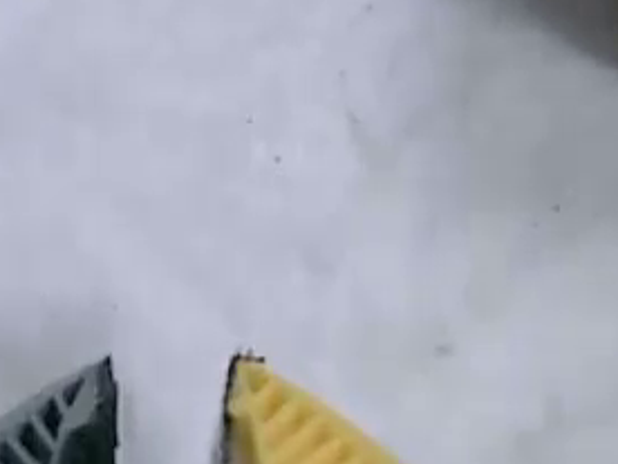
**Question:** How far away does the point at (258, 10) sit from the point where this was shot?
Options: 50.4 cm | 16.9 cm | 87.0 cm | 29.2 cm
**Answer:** 16.9 cm

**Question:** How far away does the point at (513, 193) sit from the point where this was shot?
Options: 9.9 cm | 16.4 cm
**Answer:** 16.4 cm

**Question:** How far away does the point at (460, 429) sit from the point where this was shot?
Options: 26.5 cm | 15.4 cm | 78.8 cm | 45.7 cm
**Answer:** 15.4 cm

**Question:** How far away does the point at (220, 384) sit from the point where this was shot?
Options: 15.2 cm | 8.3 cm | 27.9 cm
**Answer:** 15.2 cm

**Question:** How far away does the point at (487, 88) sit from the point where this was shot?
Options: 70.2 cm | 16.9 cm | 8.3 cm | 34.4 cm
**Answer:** 16.9 cm

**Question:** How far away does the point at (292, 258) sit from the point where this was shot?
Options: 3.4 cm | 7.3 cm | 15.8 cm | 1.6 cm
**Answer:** 15.8 cm

